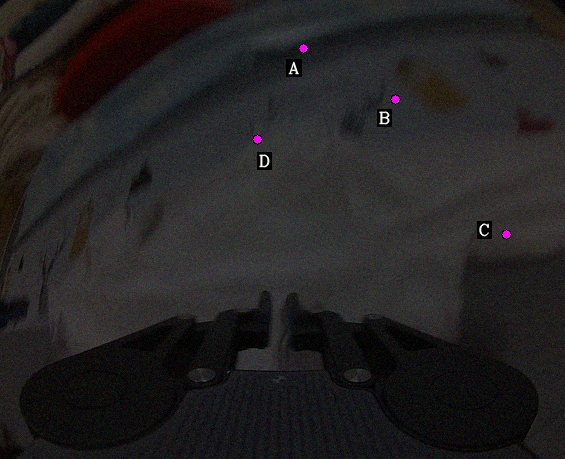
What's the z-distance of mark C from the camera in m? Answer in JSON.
{"value_m": 0.160}

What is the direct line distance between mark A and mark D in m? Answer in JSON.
{"value_m": 0.256}

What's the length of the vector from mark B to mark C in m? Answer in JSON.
{"value_m": 0.203}

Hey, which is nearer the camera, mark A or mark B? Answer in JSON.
{"value": "mark B"}

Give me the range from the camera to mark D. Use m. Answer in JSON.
{"value_m": 0.316}

